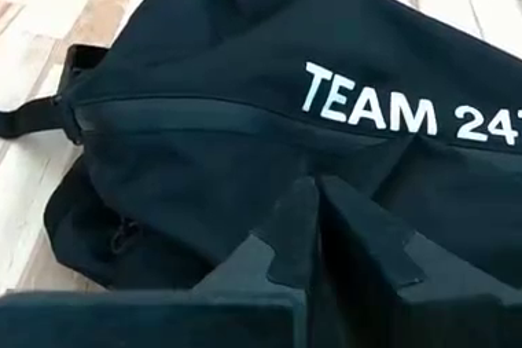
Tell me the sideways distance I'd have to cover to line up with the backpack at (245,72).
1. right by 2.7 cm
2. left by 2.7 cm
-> 2
